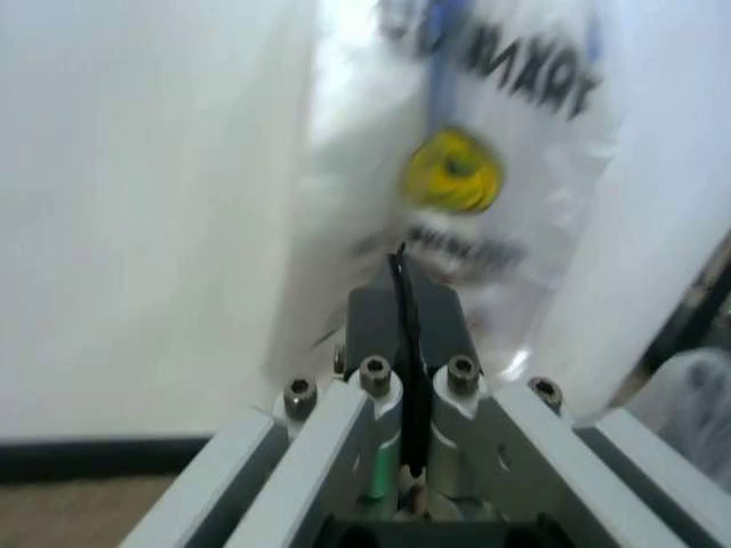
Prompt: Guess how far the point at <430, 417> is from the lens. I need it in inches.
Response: I'd estimate 3.8in.

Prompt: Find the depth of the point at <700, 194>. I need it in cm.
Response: I'd say 48.0cm.

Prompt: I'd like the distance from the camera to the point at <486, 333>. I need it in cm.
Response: It's 43.0cm away.

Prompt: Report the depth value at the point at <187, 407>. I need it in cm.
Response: 42.0cm.

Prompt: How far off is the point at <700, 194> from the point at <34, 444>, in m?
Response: Looks like 0.823m.

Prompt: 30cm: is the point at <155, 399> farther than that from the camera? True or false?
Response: True

